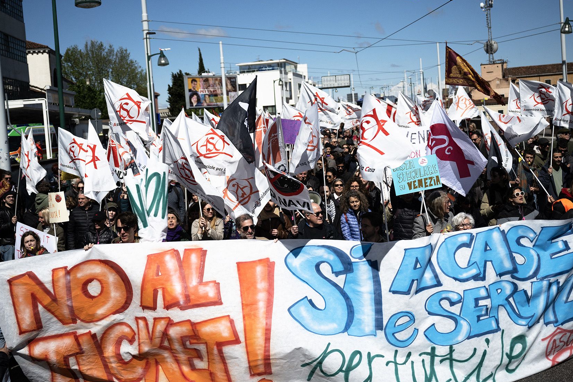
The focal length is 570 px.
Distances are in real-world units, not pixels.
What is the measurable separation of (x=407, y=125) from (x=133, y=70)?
68.3 meters

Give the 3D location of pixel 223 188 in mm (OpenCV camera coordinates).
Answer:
(-660, -27, 6018)

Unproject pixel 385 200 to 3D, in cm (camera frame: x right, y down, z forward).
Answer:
(131, 12, 750)

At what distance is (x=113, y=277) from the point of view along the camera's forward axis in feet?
14.9

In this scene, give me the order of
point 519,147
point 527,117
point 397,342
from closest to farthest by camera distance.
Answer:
point 397,342, point 527,117, point 519,147

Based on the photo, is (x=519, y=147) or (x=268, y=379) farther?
(x=519, y=147)

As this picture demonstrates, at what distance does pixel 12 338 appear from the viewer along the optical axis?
14.7 feet

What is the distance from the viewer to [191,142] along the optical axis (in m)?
6.21

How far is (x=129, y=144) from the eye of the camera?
33.9ft

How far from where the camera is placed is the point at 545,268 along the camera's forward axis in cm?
471

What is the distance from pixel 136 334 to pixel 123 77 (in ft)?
233

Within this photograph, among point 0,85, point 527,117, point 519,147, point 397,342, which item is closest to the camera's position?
point 397,342

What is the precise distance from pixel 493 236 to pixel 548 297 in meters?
0.68

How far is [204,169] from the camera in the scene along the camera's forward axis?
6.02 metres

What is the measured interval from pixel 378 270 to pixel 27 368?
288 centimetres

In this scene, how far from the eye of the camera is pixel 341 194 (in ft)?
28.5

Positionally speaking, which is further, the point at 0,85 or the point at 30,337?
the point at 0,85

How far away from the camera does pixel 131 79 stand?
234 ft

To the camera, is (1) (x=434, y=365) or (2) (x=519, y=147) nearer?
(1) (x=434, y=365)

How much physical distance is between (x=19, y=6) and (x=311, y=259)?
4161cm

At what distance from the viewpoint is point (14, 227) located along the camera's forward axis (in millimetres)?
7828

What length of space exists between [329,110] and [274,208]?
24.6 ft

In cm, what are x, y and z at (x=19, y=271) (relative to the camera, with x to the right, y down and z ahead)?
(-211, 64, 454)
